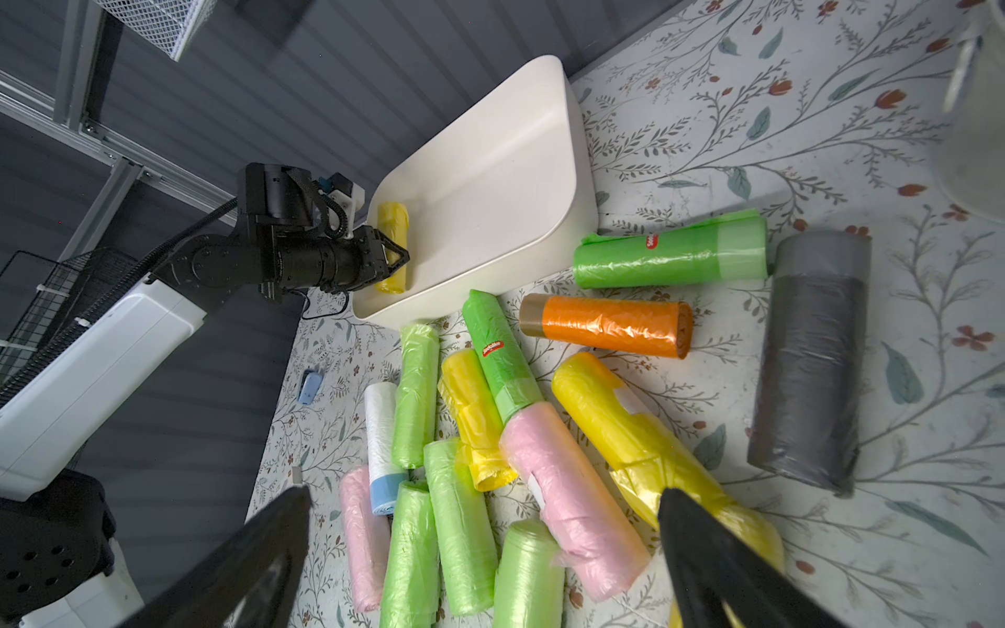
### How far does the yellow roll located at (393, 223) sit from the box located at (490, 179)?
Roughly 16.0 cm.

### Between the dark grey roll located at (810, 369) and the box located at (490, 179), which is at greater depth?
The box is further away.

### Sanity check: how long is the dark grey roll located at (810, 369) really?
Probably 14.6 cm.

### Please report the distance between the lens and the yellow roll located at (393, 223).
It's roughly 54.2 cm from the lens.

